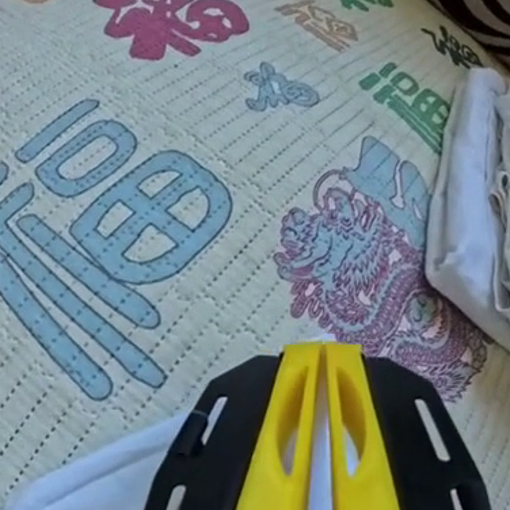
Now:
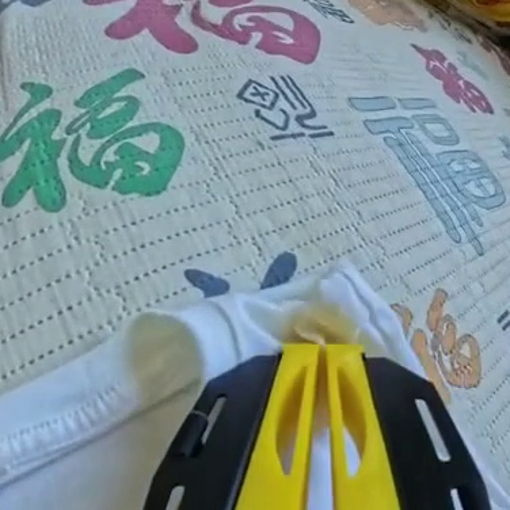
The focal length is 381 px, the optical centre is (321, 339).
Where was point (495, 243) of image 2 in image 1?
[196, 337]
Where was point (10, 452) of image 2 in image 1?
out of view
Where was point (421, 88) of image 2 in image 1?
[76, 86]
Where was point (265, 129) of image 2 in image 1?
out of view
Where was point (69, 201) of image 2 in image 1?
out of view
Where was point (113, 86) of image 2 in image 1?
out of view
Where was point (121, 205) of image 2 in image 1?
out of view
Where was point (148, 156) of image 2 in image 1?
out of view
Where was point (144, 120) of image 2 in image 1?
out of view
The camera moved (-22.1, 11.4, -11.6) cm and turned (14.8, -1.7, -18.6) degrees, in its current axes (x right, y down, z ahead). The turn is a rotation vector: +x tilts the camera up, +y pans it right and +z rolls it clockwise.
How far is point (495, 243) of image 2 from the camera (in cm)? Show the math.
In image 1: (196, 337)
Lens distortion: too large to triangulate
Depth ≈ 31.3 cm
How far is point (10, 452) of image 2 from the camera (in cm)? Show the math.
In image 1: out of view, so can't triangulate
Depth ≈ 12.0 cm
